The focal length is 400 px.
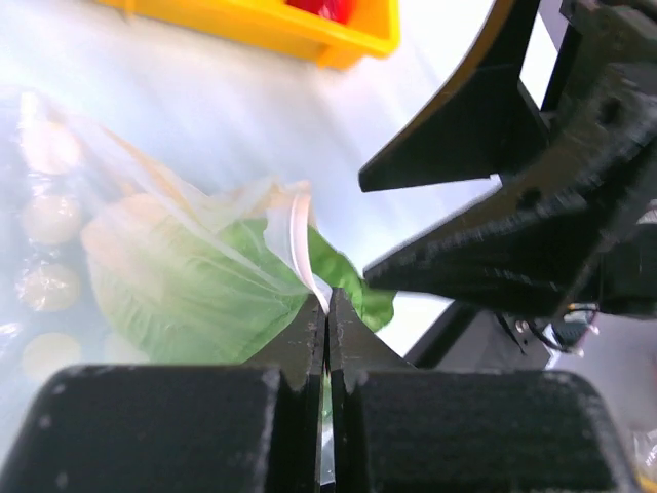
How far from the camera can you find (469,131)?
0.207 m

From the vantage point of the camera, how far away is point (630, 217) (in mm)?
119

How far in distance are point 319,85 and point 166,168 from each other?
158 millimetres

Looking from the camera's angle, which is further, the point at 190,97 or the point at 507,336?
the point at 507,336

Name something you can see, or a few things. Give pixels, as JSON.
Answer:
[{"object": "lettuce", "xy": [196, 288]}]

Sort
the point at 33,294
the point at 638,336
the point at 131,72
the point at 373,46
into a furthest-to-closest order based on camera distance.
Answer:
1. the point at 638,336
2. the point at 373,46
3. the point at 131,72
4. the point at 33,294

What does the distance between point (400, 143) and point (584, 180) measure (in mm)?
105

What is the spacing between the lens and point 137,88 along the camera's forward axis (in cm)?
28.2

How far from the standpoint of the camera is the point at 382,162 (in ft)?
0.709

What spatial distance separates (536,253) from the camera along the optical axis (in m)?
0.149

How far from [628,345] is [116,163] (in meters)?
0.668

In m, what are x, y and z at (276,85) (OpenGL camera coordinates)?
(-0.044, 0.133, -0.338)

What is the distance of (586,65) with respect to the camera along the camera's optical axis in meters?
0.145

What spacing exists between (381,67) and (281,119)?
13.2cm

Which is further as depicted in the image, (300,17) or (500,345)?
(500,345)

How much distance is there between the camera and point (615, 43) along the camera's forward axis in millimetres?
127

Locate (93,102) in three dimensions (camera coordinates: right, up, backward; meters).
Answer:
(-0.157, 0.094, -0.266)

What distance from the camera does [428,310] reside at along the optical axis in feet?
1.281
